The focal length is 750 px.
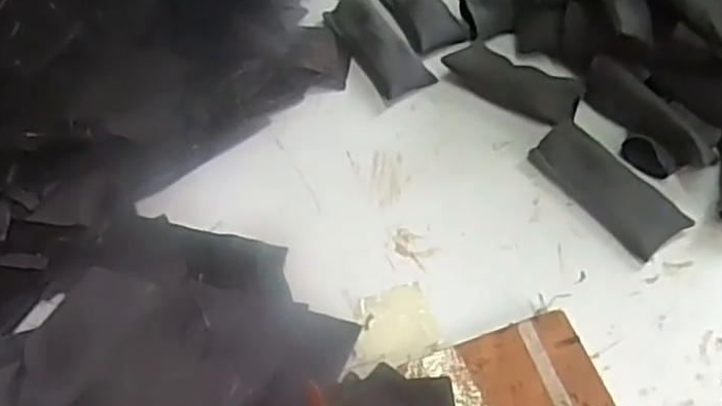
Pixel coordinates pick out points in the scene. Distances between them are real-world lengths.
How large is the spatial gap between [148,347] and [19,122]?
0.172m

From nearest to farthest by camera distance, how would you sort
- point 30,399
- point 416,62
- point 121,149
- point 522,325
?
point 30,399, point 522,325, point 121,149, point 416,62

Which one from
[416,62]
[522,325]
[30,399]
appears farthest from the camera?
[416,62]

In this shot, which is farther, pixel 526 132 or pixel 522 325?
pixel 526 132

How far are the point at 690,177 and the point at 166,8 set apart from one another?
0.374 m

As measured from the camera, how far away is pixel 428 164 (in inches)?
20.42

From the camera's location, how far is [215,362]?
401 millimetres

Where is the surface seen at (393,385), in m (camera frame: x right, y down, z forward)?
(0.018, 0.100, 0.405)

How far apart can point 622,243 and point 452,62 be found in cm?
18.5

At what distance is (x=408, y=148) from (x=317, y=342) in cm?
16.9

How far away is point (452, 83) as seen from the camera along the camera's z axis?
1.819 feet

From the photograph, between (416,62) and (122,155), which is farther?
(416,62)

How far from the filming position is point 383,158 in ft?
1.715

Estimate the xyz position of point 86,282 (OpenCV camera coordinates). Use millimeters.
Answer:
(-164, 48, 448)

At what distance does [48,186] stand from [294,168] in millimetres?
159

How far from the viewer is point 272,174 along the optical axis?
20.43 inches

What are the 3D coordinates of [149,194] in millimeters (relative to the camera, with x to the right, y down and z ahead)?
(-141, -5, 501)

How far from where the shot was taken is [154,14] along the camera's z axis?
504mm

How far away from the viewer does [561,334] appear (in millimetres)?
434

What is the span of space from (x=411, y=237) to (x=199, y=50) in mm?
196

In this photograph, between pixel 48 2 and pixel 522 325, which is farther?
pixel 48 2

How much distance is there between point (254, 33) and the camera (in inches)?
21.51

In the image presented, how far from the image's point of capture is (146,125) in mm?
496
